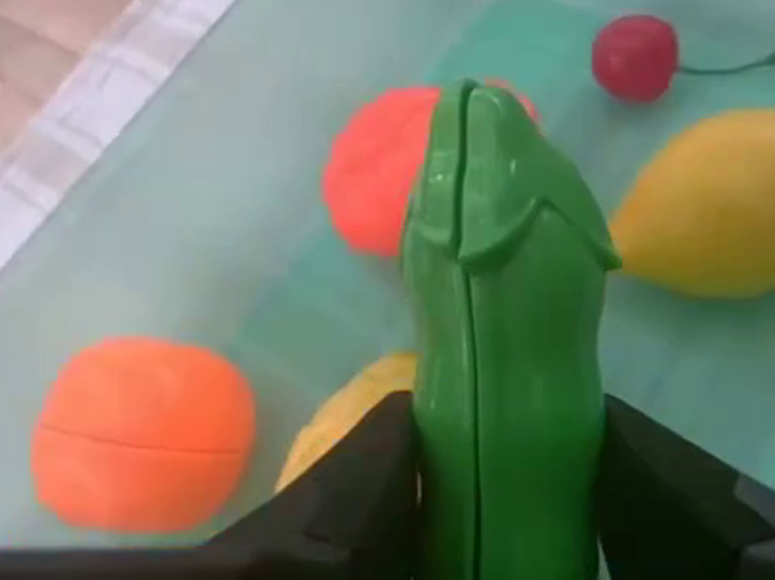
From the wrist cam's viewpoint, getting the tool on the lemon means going up.
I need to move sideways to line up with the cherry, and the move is 4.3 cm right.
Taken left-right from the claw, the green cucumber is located 0.4 cm left.
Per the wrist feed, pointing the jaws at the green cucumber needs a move up.
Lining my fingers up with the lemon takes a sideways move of 5.6 cm right.
